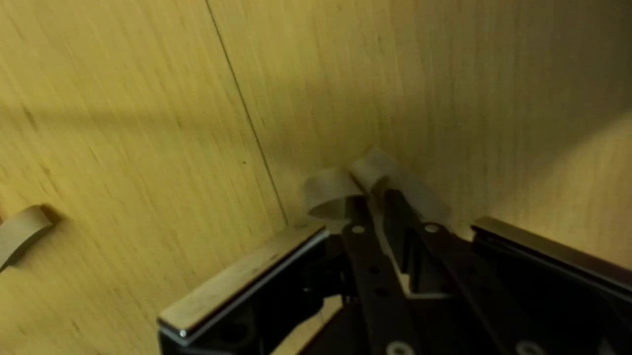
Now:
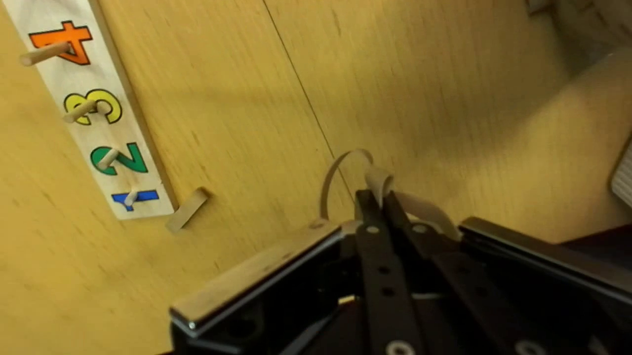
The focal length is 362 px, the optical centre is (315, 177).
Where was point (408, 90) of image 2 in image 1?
[401, 82]
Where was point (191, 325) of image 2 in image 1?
on the gripper
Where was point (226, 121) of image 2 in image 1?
[85, 93]
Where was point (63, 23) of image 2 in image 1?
out of view
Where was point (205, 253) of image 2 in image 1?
[55, 306]
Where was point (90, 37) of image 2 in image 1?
out of view
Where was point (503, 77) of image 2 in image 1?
[549, 80]
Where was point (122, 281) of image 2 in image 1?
out of view
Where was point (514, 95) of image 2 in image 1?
[559, 112]
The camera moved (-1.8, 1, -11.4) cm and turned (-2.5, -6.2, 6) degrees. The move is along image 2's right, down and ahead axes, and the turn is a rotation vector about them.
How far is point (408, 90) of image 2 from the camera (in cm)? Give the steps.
In image 1: (401, 82)
Lens distortion: small
Corrected for the turn = (401, 82) rotated by (2.5, 6.2, -6) degrees = (433, 51)
Parallax in y = 51 - 90 = -39 px
Pixels from centre = 51 - 177 = -126 px
Depth = (focal length * move down - pixels from centre * move ahead) / parallax = (362 * 1 - (-126) * (-11.4)) / (-39) = (362 - 1436.4) / (-39) = -1074.4 / (-39) = 27.5 cm
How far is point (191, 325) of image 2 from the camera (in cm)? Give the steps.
In image 1: it moves with the camera, so can't triangulate
Estimated depth ≈ 8.1 cm
